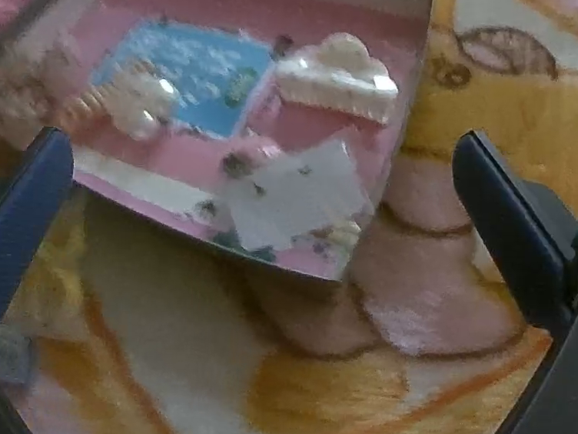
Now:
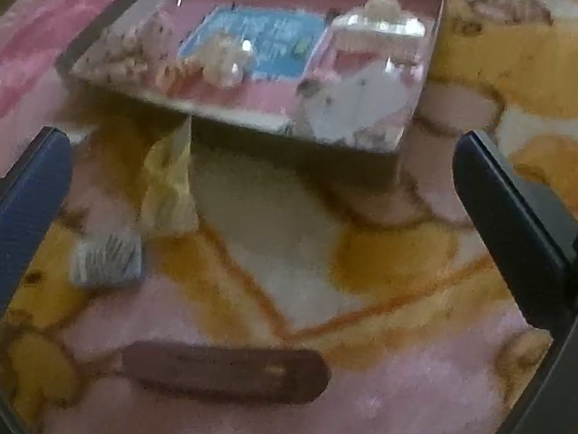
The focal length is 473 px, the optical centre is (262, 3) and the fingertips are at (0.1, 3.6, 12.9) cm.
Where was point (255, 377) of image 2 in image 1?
out of view
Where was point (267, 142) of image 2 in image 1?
[177, 236]
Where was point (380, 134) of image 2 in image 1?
[322, 245]
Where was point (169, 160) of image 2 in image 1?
[58, 241]
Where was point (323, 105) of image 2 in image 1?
[252, 194]
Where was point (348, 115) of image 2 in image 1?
[283, 213]
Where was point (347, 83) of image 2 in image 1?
[286, 167]
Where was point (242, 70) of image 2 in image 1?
[159, 119]
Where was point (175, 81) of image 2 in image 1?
[79, 126]
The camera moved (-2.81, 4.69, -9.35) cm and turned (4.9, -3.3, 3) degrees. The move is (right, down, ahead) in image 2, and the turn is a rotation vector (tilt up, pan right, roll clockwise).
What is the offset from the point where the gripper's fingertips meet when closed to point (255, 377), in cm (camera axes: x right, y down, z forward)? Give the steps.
Match in image 1: out of view, so can't triangulate
Depth ≈ 18.2 cm
Right of the camera ≈ -0.3 cm
Down from the camera ≈ 18.7 cm
Offset = (right, down, depth) − fingertips = (-0.3, 18.7, 18.2) − (0.1, 3.6, 12.9) = (-0.4, 15.1, 5.3) cm
Between the fingers? no
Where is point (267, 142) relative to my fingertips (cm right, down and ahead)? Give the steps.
Match in image 1: (177, 236)
Lens distortion: too large to triangulate
Depth ≈ 29.9 cm
Right of the camera ≈ 0.3 cm
Down from the camera ≈ 9.0 cm
Offset = (right, down, depth) − fingertips = (0.3, 9.0, 29.9) − (0.1, 3.6, 12.9) = (0.2, 5.4, 17.0) cm
Between the fingers? no
